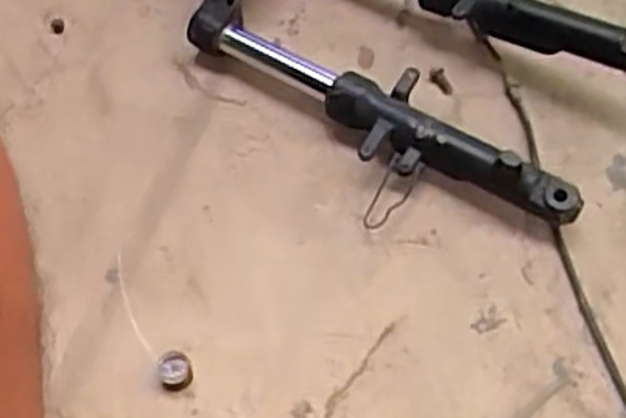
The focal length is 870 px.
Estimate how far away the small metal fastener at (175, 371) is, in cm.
61.2
